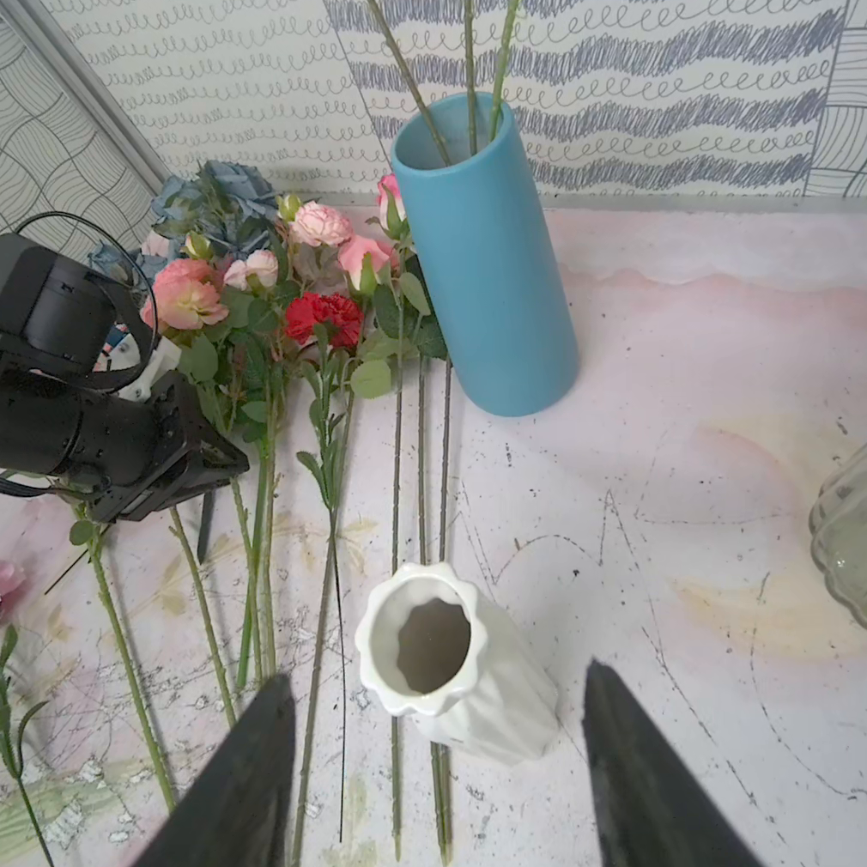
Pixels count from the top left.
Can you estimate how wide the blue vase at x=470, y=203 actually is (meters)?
0.080 meters
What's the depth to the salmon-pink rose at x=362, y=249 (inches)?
21.6 inches
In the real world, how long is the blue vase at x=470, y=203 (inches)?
8.5 inches
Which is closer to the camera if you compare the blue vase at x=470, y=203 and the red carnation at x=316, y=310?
the blue vase
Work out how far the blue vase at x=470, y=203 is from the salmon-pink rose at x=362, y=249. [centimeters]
25.3 centimeters
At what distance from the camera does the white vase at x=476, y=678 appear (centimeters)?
20.0 centimeters
